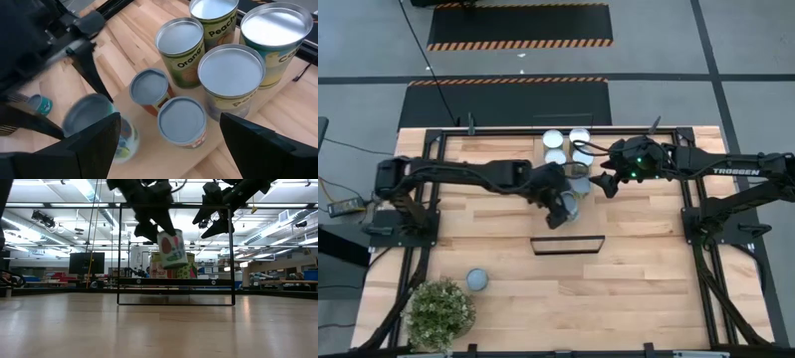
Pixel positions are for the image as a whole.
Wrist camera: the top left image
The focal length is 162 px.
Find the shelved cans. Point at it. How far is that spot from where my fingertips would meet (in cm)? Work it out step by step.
Where the fingertips would meet: pixel (172, 118), depth ≈ 10.9 cm
Shelved cans: pixel (231, 74), depth ≈ 17.6 cm
Forward = object depth - fingertip depth = 17.6 - 10.9 = 6.7 cm
Right of the fingertips ≈ 7.0 cm
Down from the fingertips ≈ -3.6 cm
Straight-line distance = √(forward² + right² + down²) = √(6.7² + 7.0² + (-3.6)²) = 10.3 cm
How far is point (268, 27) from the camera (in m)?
0.19
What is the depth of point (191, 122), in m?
0.21
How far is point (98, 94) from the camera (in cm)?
20.0
